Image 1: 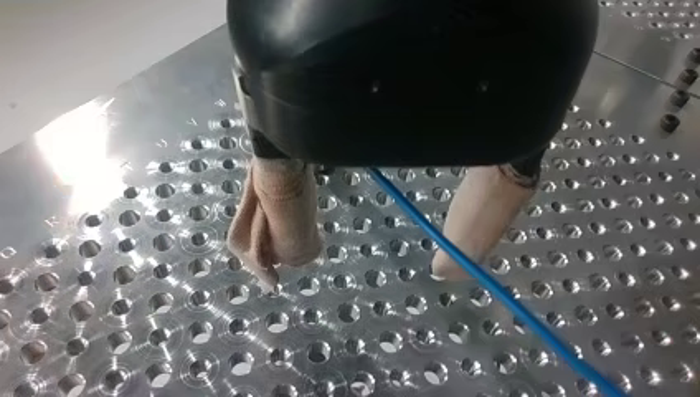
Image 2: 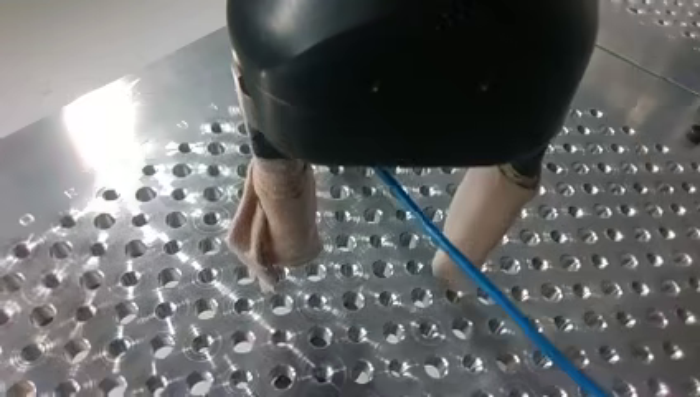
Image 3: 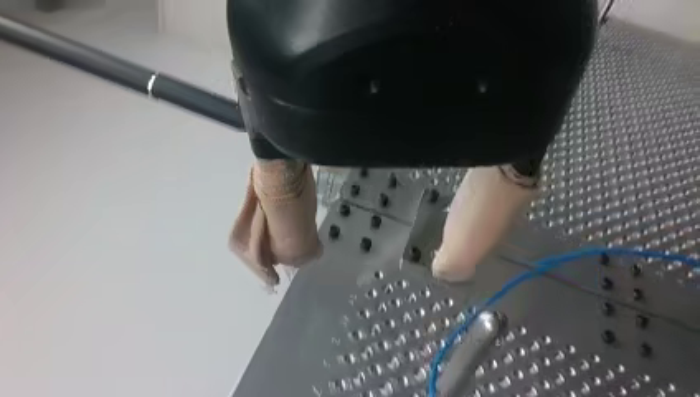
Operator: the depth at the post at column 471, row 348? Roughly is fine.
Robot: 214 mm
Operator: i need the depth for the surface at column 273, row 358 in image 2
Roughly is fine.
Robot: 183 mm
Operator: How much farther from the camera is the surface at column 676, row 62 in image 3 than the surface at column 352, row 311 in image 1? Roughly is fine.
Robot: 649 mm
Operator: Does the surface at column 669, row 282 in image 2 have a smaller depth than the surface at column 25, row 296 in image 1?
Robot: no
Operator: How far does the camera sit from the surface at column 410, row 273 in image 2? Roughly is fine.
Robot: 212 mm
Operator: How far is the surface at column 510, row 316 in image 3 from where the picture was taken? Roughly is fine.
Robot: 409 mm
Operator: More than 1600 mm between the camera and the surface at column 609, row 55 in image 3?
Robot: no
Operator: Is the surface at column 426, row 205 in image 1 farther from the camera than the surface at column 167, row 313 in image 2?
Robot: yes
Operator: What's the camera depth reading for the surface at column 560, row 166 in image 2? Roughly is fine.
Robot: 262 mm
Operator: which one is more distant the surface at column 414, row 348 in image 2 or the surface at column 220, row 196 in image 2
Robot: the surface at column 220, row 196 in image 2
